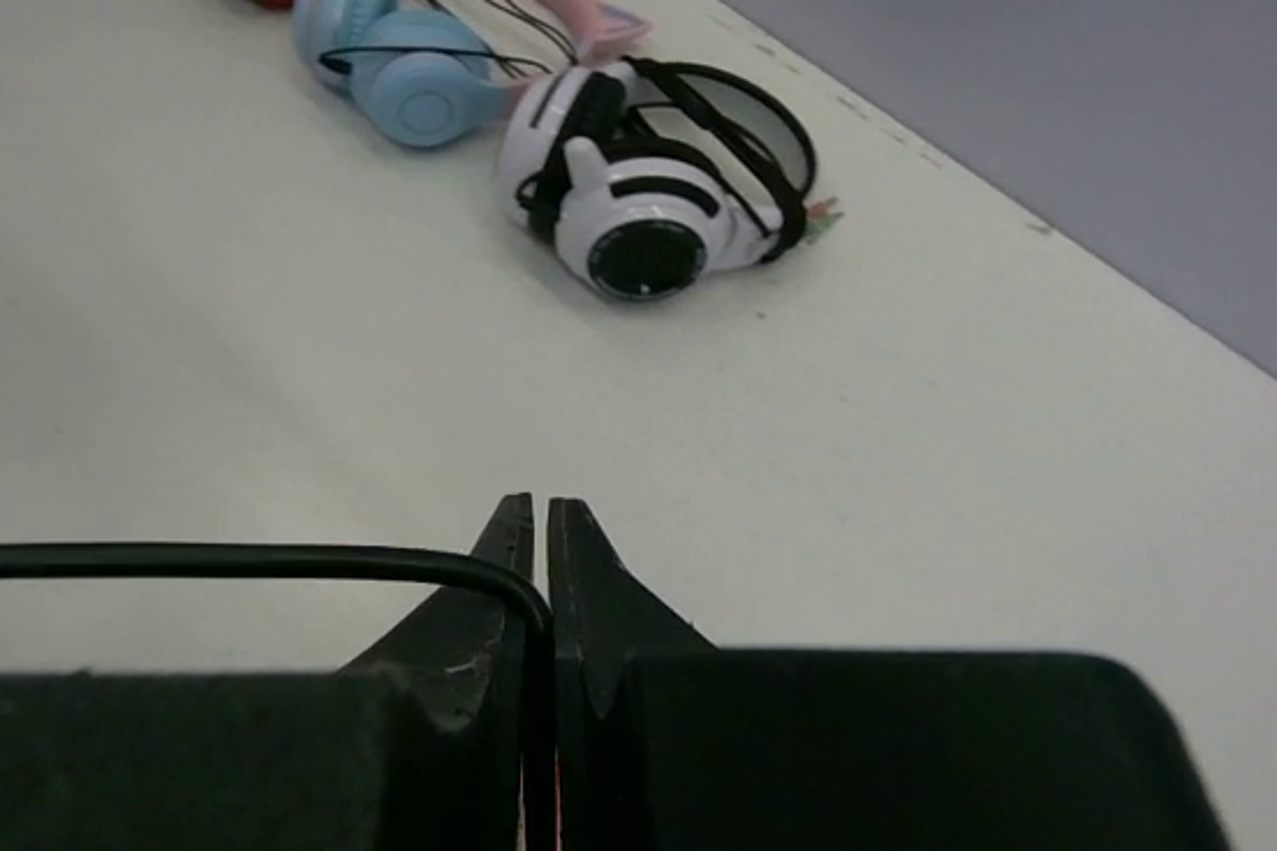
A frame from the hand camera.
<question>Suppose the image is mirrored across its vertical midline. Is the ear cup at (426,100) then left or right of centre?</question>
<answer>Right</answer>
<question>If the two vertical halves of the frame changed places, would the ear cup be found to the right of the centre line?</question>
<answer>Yes</answer>
